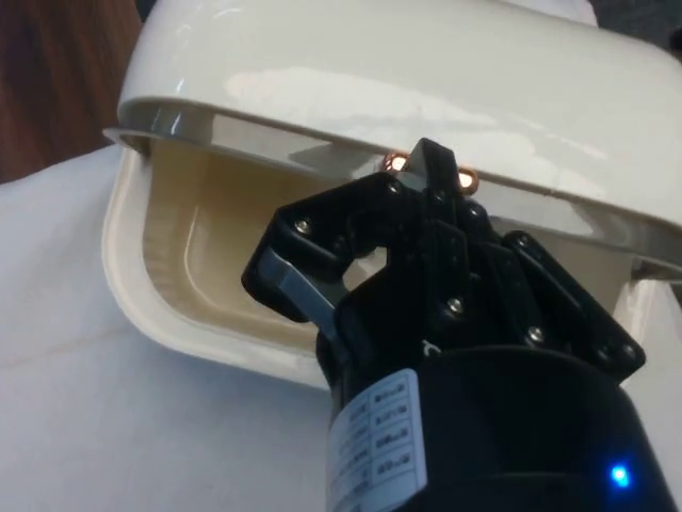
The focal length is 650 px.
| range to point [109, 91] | 22 in |
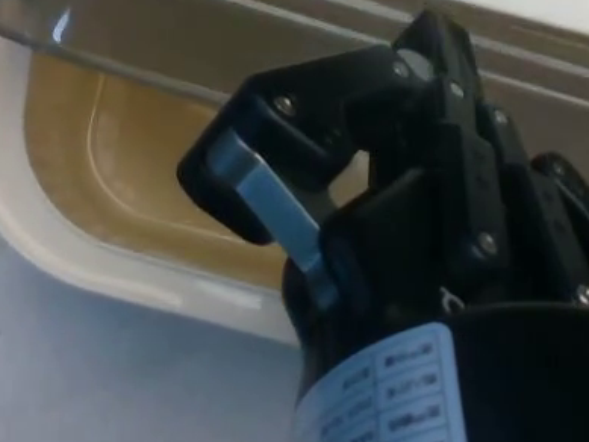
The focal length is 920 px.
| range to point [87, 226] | 16 in |
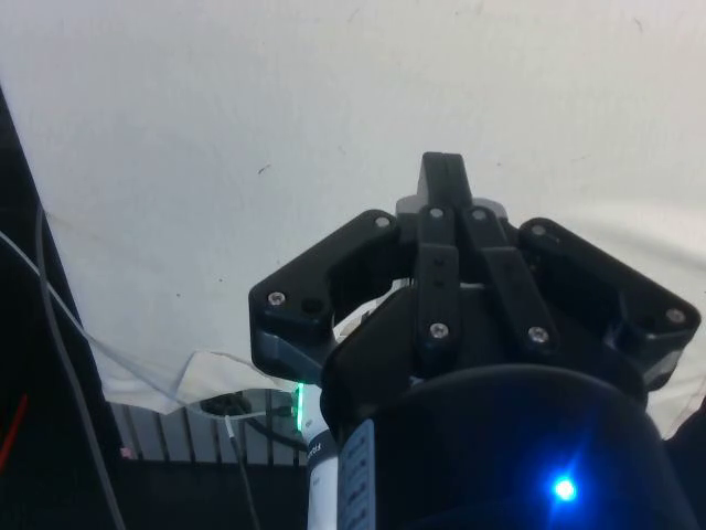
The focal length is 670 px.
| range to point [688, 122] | 24 in |
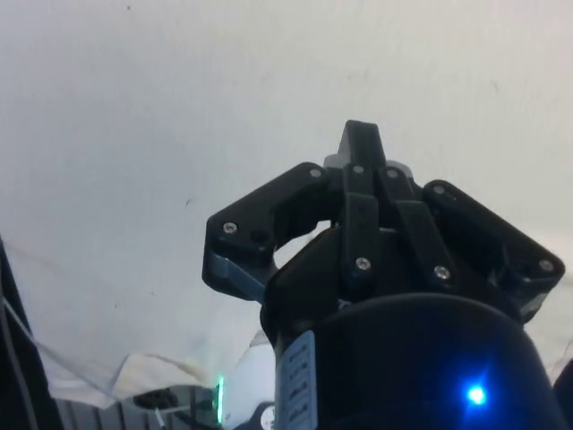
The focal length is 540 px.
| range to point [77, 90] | 21 in |
